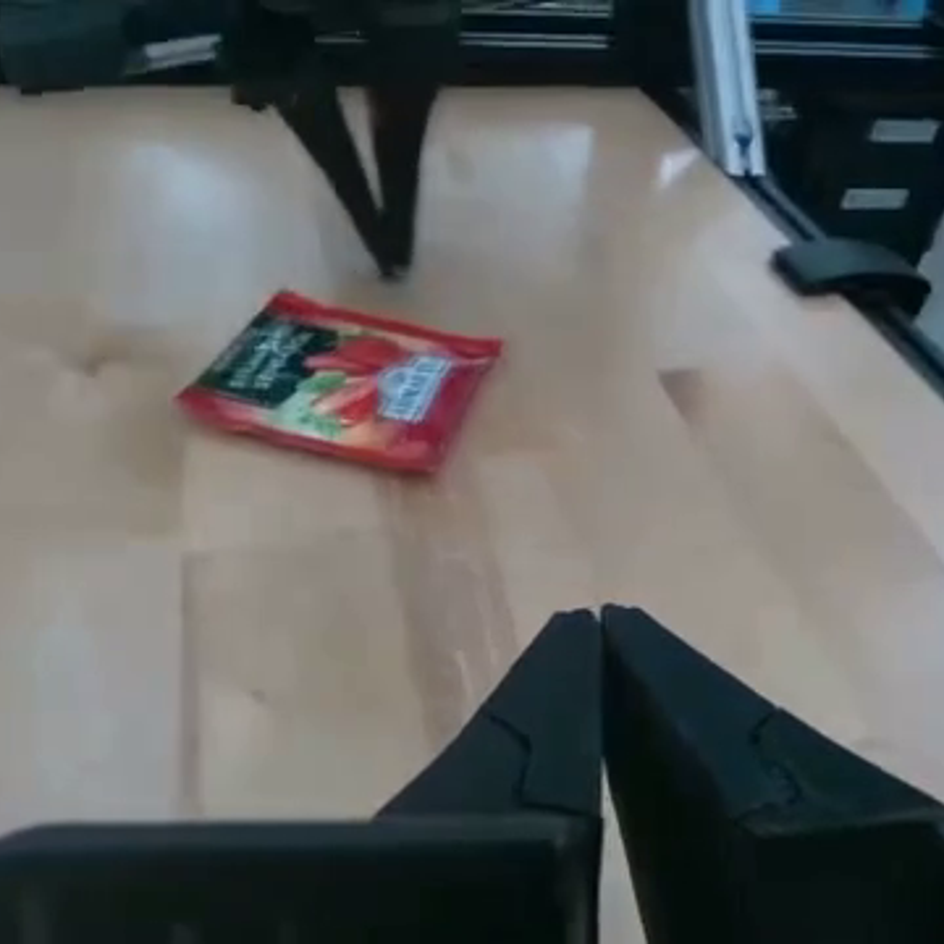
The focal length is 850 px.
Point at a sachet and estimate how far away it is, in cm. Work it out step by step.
Position in the image: (342, 384)
Edges: (218, 354), (468, 411)
Span in pixels = √((468 − 218)² + (411 − 354)²) = 256 px
Real span ≈ 7.8 cm
Depth = focal length × real span / span in pixels = 850 × 7.8 / 256 = 25.9 cm
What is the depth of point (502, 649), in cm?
18.8
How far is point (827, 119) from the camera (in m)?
0.497
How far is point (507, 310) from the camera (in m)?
0.288
